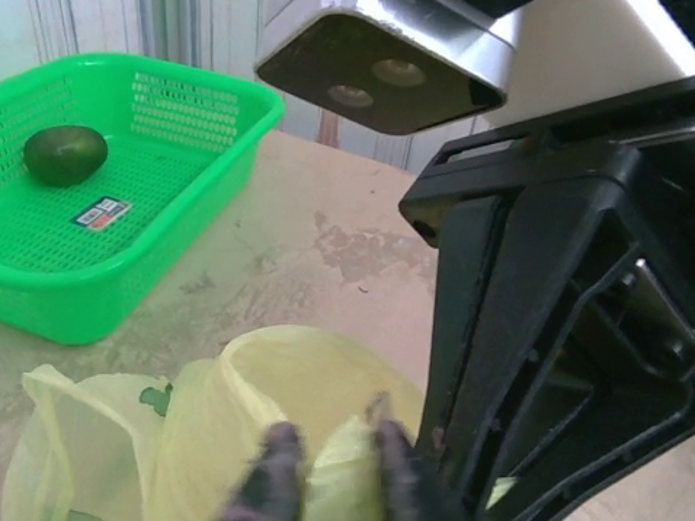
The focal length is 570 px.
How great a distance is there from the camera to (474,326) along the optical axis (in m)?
0.120

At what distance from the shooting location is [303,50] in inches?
4.15

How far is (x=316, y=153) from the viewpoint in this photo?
721 mm

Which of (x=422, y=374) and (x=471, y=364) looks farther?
(x=422, y=374)

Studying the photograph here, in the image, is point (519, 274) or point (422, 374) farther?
point (422, 374)

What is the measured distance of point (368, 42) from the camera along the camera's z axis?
0.100 m

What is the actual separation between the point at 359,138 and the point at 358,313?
35.9 cm

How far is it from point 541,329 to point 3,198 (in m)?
0.580

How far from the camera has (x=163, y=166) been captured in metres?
0.636

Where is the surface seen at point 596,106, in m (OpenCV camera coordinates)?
(0.054, -0.033, 0.124)

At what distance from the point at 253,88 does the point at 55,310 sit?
0.338 metres

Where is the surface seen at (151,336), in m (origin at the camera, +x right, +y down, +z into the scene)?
(-0.154, 0.060, 0.441)

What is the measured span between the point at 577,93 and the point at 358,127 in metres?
0.670

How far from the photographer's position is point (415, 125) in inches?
4.93

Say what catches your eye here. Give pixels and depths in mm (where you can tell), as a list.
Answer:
- bright green plastic mesh basket [45,291]
- small white sticker [103,211]: 555 mm

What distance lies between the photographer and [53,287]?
34.5cm

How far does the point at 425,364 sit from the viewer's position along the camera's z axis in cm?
45.9

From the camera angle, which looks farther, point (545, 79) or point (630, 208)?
point (545, 79)
